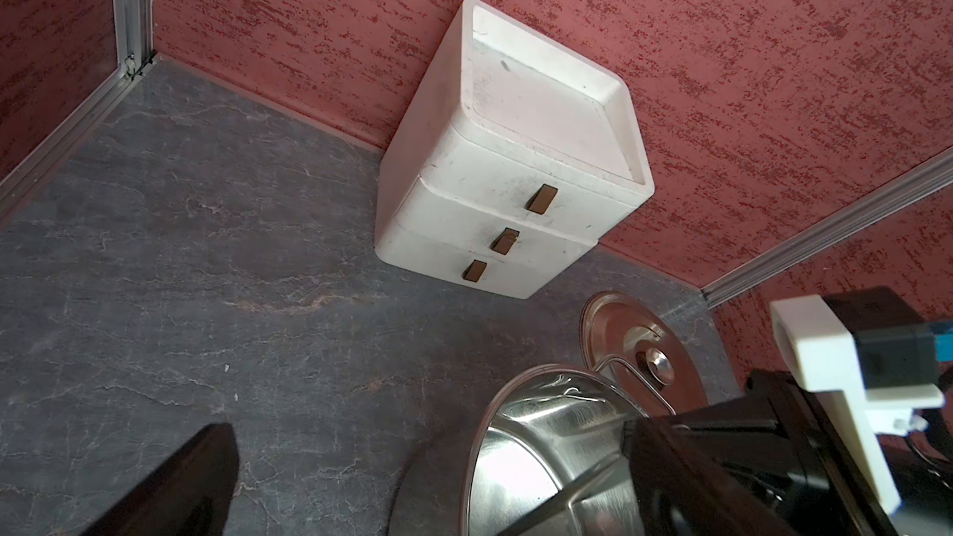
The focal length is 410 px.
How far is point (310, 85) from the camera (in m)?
0.651
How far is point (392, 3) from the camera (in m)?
0.550
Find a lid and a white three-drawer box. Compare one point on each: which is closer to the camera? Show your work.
Lid: pixel (631, 348), depth ≈ 68.6 cm
White three-drawer box: pixel (513, 164), depth ≈ 44.1 cm
Compare the depths: 44.1 < 68.6
Closer: white three-drawer box
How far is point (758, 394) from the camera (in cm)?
24.1
